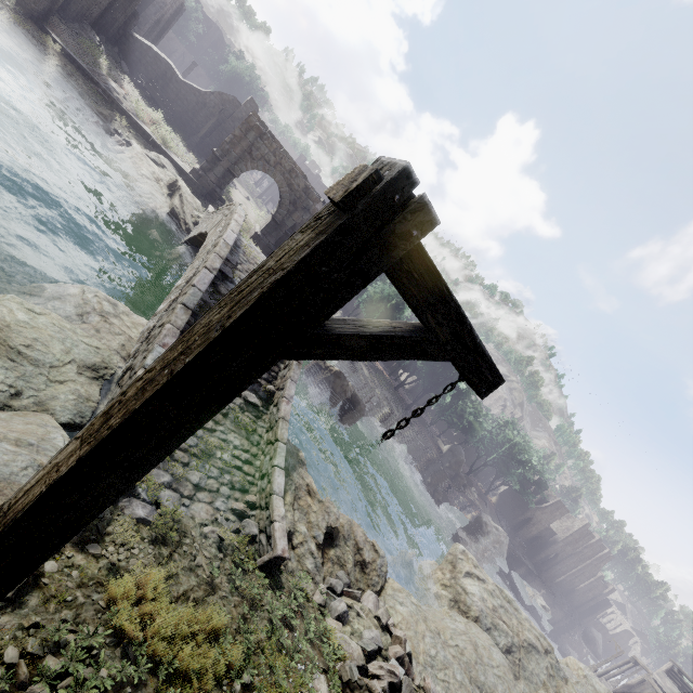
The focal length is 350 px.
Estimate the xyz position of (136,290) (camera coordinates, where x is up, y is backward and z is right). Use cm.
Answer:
(215, -1334, -806)

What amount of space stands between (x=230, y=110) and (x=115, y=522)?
35.9 metres

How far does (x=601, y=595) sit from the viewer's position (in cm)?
6969

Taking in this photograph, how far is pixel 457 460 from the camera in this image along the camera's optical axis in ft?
150

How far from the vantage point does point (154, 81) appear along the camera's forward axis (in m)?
28.8

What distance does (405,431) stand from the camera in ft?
127

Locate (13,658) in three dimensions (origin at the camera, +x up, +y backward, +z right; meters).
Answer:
(-2.84, -3.15, -3.03)

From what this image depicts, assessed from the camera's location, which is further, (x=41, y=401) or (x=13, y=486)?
(x=41, y=401)

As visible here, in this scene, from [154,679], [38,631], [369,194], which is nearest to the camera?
[369,194]

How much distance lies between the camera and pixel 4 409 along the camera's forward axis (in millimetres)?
5137

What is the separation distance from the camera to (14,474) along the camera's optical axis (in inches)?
169

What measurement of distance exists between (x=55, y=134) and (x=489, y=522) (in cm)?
4873

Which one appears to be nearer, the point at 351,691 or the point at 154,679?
the point at 154,679

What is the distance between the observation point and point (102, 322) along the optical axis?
8.30m

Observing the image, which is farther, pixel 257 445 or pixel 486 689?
pixel 486 689

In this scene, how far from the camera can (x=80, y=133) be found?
16766 mm

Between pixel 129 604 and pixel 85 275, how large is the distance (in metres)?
10.6

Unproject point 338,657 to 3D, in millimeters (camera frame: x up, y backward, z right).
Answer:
(-6082, -6770, -159)

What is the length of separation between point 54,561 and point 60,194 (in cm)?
1425

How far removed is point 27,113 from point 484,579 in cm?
2956

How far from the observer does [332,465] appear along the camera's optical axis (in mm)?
17812

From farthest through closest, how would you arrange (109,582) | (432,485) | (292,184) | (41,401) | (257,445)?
(432,485) → (292,184) → (257,445) → (41,401) → (109,582)

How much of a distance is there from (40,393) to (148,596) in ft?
12.2
